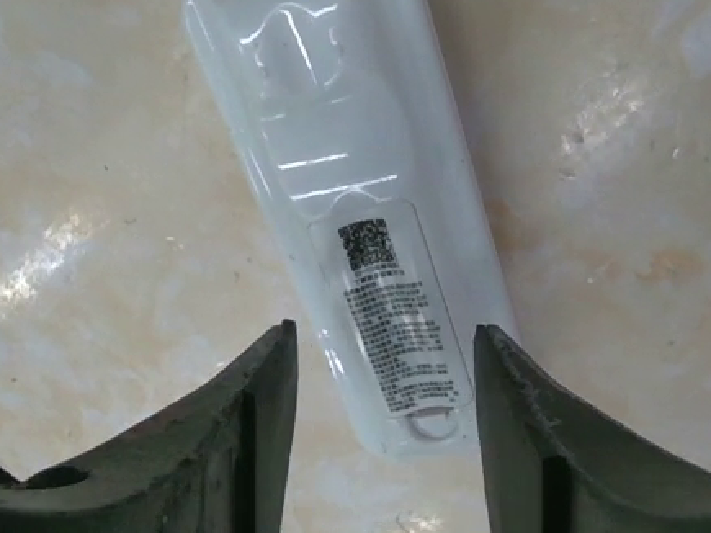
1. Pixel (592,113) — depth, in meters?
0.155 m
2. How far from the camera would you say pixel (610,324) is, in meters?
0.181 m
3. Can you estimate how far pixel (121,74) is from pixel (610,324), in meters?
0.136 m
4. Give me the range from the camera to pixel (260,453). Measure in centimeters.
11.1 cm
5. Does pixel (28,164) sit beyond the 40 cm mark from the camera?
No
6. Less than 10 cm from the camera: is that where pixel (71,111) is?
No
